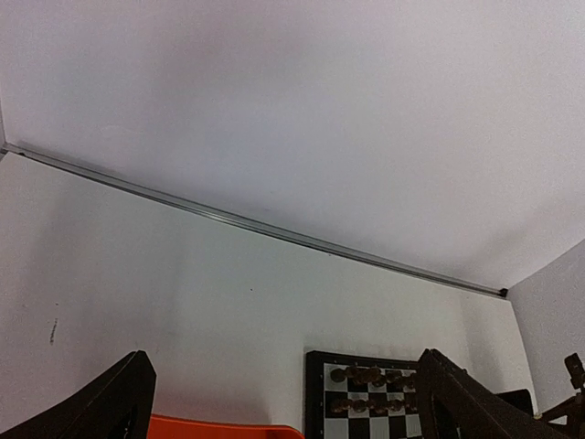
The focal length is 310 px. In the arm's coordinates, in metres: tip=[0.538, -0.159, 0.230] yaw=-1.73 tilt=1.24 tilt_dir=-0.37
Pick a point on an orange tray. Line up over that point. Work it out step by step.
Orange tray: pixel (163, 427)
Going straight down, the gripper lands at: (161, 411)
Offset right in the image: about 0.003 m
Offset up in the image: about -0.016 m
Image right, in the arm's axes = (cos(yaw), sin(yaw)) = (cos(-1.73), sin(-1.73)) = (-0.159, -0.987)
Image up, in the arm's axes = (-sin(yaw), cos(yaw)) = (0.987, -0.159)
Move = offset right * image right + offset up * image up = 0.003 * (-0.159, -0.987) + (-0.016) * (0.987, -0.159) = (-0.016, 0.000) m
Goal = tip + move = (0.538, -0.159) + (-0.016, 0.000) = (0.522, -0.159) m
Length of the move = sqrt((-0.016)^2 + 0.000^2) = 0.016 m
Already lined up (within 0.02 m)? 0.016 < 0.02, so yes
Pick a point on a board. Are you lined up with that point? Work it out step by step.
Board: pixel (324, 424)
Going straight down, the gripper lands at: (161, 411)
Offset right in the image: about 0.164 m
Offset up in the image: about 0.000 m
Image right, in the arm's axes = (cos(yaw), sin(yaw)) = (cos(-1.73), sin(-1.73)) = (-0.159, -0.987)
Image up, in the arm's axes = (-sin(yaw), cos(yaw)) = (0.987, -0.159)
Move = offset right * image right + offset up * image up = 0.164 * (-0.159, -0.987) + 0.000 * (0.987, -0.159) = (-0.026, -0.162) m
Goal = tip + move = (0.538, -0.159) + (-0.026, -0.162) = (0.512, -0.321) m
Length of the move = sqrt((-0.026)^2 + (-0.162)^2) = 0.164 m
Lined up (within 0.02 m)? 0.164 >= 0.02, so no
